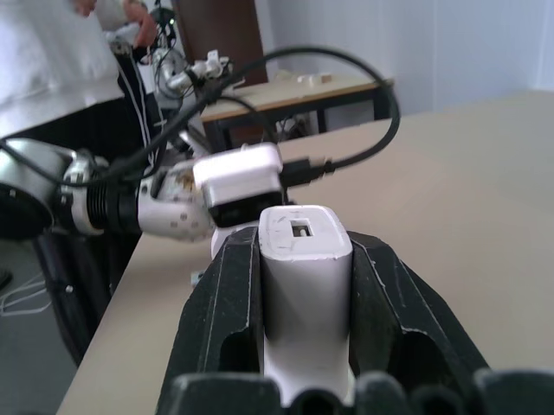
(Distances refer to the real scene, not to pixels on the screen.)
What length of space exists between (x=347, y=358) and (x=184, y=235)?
23.6 centimetres

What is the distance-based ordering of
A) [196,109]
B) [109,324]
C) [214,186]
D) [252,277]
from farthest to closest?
[109,324], [196,109], [214,186], [252,277]

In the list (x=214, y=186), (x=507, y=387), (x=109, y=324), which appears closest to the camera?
(x=507, y=387)

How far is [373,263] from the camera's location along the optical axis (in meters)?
0.07

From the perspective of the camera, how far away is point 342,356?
86 millimetres

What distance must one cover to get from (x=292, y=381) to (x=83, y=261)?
0.85m

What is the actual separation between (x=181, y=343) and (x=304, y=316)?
0.105 ft

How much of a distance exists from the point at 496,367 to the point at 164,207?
10.05 inches

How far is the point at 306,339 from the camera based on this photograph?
83mm

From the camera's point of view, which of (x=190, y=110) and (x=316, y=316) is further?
(x=190, y=110)

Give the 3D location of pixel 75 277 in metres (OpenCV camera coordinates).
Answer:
(-0.473, 0.169, 0.816)

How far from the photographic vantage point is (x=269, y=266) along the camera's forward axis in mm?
76

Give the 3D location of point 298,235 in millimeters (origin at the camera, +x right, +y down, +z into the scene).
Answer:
(7, 7, 87)

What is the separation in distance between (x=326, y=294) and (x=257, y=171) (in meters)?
0.10

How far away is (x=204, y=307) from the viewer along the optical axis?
62 millimetres

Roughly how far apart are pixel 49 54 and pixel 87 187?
668 mm

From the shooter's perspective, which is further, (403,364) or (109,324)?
(109,324)

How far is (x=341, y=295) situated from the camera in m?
0.08

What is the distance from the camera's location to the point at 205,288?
0.216 ft

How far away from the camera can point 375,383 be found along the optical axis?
2.00 inches

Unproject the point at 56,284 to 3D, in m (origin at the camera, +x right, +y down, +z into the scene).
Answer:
(-0.515, 0.187, 0.808)

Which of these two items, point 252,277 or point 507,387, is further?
point 252,277

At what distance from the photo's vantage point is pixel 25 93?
0.73 m
